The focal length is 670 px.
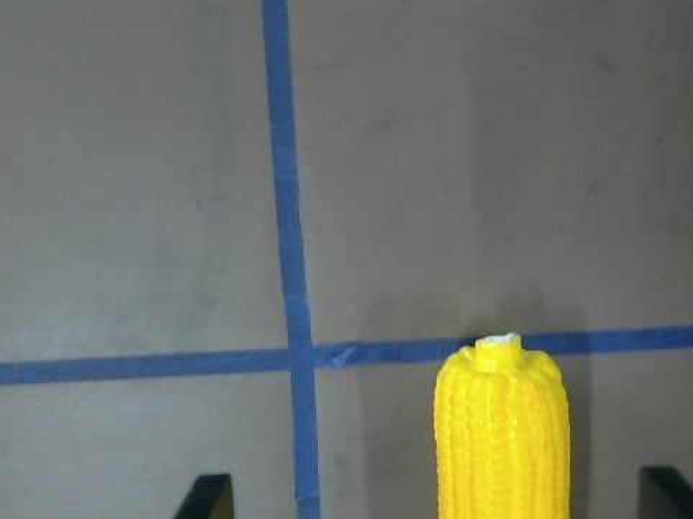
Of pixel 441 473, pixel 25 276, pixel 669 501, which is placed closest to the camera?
pixel 669 501

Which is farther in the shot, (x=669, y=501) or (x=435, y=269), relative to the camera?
(x=435, y=269)

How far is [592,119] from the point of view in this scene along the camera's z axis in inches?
10.21

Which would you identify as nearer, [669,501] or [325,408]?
[669,501]

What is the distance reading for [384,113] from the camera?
26.3 cm

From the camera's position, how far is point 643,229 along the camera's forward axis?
265mm

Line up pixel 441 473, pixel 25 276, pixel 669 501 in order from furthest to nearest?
1. pixel 25 276
2. pixel 441 473
3. pixel 669 501

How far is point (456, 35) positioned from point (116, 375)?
0.197 m

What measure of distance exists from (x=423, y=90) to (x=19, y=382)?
0.680ft

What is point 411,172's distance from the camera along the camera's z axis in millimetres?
266

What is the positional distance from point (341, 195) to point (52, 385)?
14.6 cm

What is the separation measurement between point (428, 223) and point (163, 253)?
109mm

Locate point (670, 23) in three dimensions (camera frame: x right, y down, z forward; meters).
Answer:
(0.127, -0.093, 0.252)

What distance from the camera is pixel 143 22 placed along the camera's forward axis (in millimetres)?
262

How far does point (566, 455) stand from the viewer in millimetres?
247

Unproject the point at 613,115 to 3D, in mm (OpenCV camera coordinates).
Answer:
(106, -58, 259)

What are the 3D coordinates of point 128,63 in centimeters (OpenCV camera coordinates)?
(-8.6, -7.7, 26.5)

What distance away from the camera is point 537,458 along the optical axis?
23.8 centimetres

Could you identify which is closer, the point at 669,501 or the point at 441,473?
the point at 669,501

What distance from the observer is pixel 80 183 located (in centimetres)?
27.3

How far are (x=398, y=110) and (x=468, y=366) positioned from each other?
104 mm

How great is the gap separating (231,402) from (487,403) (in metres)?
0.110

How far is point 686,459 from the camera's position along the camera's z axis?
280mm
